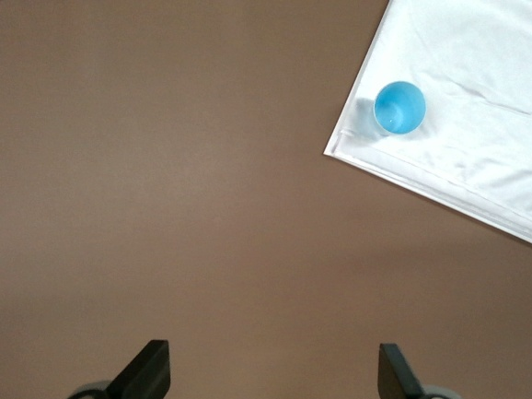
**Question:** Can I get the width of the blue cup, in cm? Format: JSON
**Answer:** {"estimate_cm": 8.0}

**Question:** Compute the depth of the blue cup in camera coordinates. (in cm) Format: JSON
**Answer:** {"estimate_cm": 56.6}

